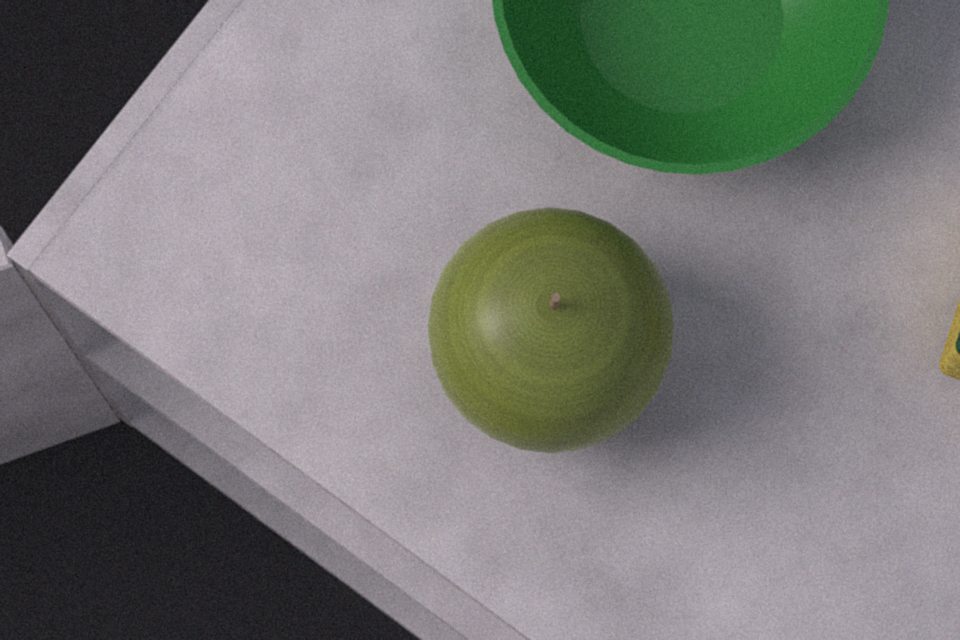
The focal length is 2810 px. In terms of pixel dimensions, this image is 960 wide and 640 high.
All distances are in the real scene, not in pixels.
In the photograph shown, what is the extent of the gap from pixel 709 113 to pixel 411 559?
0.660ft

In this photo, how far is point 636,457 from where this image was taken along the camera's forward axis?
2.710 ft

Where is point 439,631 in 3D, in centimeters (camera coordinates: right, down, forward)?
(-1.6, 11.9, 107.6)

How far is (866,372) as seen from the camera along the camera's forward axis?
2.729ft

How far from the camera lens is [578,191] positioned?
84.3cm

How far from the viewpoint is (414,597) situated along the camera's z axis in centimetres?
94.8

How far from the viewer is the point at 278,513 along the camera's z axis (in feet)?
3.562

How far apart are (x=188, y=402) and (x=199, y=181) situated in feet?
0.454

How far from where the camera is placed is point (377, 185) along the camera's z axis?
0.843 m

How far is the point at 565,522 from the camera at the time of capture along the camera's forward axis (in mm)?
822

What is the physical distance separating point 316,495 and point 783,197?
20.8cm

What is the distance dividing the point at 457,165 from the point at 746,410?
0.372ft

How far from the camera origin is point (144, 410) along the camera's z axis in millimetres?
1094

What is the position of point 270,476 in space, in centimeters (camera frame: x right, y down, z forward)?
(-7.1, 5.3, 95.6)

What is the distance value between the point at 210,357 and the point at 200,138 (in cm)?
6.7

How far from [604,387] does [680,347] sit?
0.214ft

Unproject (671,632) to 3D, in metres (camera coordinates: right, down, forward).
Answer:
(0.056, 0.091, 0.815)

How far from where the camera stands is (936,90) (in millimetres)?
850
